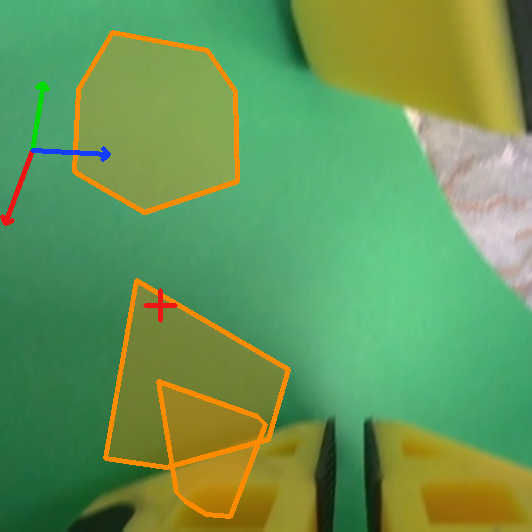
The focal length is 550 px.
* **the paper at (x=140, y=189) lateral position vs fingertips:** 2.8 centimeters left
